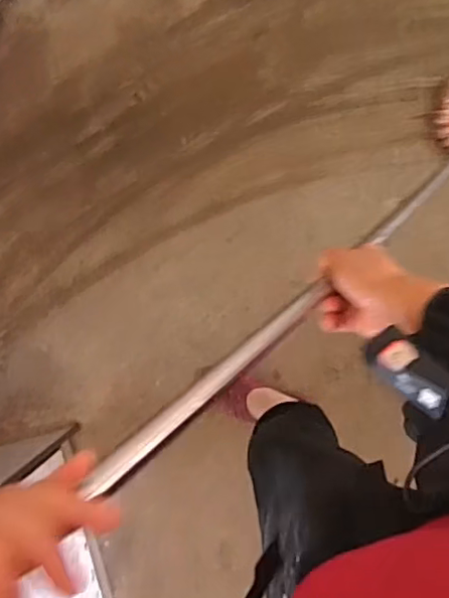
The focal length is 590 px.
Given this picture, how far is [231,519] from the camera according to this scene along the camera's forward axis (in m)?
1.330

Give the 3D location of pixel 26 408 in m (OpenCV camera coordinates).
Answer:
(-0.450, 0.243, 1.411)

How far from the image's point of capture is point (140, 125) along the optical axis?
51.40 inches

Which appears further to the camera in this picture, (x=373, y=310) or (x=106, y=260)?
(x=106, y=260)

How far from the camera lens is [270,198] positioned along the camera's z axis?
1.269 meters

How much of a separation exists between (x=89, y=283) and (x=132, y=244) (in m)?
0.133

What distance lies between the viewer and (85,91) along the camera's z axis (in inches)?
52.22

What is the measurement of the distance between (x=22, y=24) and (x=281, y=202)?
29.33 inches

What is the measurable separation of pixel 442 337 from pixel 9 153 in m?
1.193

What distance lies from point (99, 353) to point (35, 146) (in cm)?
49.6

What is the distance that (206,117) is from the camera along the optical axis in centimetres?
128.0

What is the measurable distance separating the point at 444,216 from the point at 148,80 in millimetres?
735

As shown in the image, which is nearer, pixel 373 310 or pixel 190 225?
pixel 373 310

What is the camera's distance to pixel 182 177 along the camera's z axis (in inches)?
51.23

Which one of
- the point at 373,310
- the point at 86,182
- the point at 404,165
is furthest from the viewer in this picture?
the point at 86,182

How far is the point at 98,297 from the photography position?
1343mm

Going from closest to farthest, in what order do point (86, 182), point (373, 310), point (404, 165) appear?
point (373, 310) < point (404, 165) < point (86, 182)

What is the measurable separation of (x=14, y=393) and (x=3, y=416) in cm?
7.1

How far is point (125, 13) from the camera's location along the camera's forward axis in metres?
1.321

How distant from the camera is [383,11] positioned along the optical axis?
48.12 inches

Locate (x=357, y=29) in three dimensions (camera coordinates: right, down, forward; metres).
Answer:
(0.296, -0.600, 1.232)

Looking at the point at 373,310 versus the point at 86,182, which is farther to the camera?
the point at 86,182

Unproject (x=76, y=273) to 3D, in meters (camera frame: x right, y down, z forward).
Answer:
(-0.333, -0.063, 1.347)
